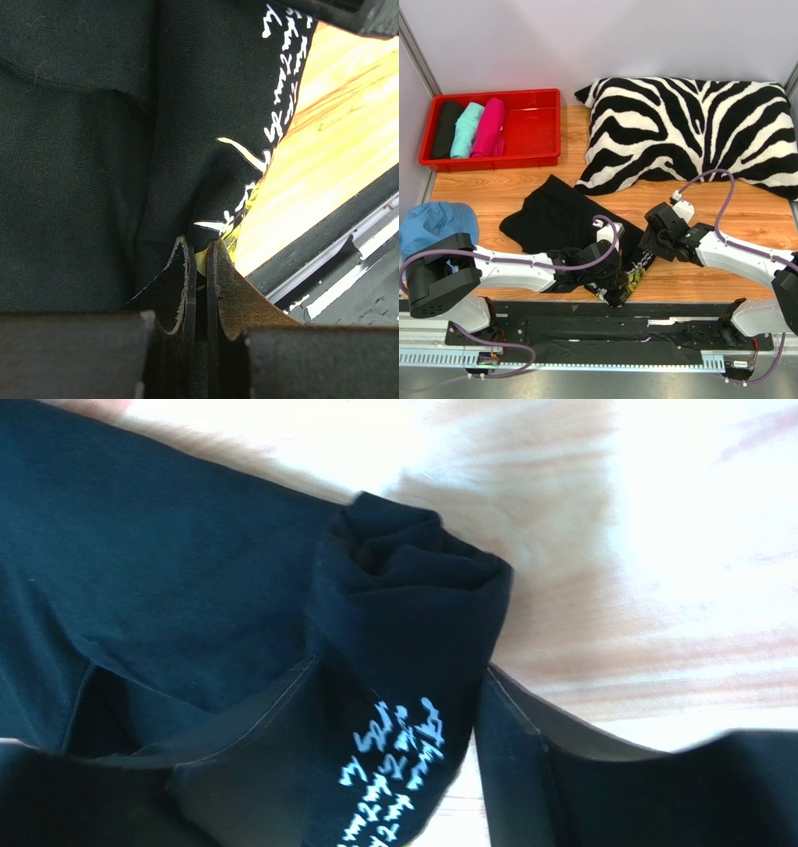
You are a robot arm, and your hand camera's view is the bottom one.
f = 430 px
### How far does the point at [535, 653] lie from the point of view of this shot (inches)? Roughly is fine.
about 6in

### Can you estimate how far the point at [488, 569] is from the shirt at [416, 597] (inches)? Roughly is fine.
about 1in

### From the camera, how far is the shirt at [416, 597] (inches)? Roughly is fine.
about 5in

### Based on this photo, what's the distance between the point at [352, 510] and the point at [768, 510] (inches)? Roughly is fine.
about 5in

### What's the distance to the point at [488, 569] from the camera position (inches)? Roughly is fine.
about 5in

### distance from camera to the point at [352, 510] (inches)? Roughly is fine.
about 5in

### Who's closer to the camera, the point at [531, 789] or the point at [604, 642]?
the point at [531, 789]

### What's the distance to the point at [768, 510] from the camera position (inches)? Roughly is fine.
about 4in

